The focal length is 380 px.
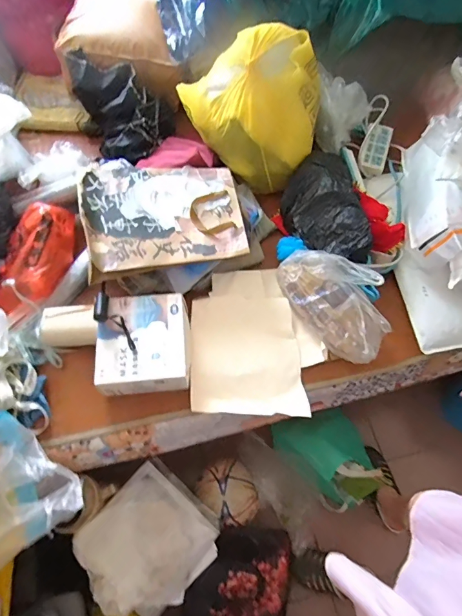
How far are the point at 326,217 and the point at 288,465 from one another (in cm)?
84.0

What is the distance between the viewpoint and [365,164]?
1.223 meters

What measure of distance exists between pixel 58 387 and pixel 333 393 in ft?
2.208

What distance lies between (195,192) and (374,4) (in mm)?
865

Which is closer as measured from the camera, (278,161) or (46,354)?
(46,354)

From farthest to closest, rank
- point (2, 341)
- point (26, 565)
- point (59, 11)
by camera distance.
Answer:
point (59, 11) → point (26, 565) → point (2, 341)

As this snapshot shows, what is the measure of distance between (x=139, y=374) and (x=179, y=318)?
0.161 metres

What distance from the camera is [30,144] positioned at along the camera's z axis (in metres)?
1.346

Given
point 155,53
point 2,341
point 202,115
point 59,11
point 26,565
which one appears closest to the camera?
point 2,341

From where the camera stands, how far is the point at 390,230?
1063mm

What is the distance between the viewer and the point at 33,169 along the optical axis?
1100 mm

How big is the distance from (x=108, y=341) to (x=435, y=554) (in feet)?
2.480

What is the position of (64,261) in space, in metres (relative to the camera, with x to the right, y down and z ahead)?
(-0.443, -0.123, 1.025)

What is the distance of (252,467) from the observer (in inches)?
53.32

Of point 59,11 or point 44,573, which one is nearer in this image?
point 44,573

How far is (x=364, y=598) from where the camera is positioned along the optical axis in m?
0.558

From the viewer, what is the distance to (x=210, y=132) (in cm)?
112.9

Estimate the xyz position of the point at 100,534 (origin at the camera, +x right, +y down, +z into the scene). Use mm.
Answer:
(-337, 585, 992)

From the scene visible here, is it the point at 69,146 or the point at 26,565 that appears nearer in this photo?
the point at 26,565

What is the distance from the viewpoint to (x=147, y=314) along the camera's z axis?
89.9cm

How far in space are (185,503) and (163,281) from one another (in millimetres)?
599

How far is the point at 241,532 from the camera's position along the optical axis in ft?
3.779

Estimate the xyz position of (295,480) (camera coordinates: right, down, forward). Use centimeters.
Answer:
(22.3, 59.3, 132.2)
